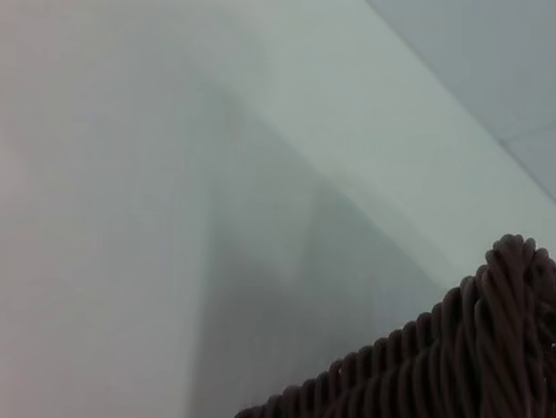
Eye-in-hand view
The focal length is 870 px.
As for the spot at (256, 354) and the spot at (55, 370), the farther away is the spot at (256, 354).
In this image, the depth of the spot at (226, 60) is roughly 33.4 centimeters.
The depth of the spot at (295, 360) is 31.4 centimeters.
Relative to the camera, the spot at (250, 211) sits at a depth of 31.9 centimeters.
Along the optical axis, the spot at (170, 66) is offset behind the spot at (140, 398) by 5.3 centimeters.
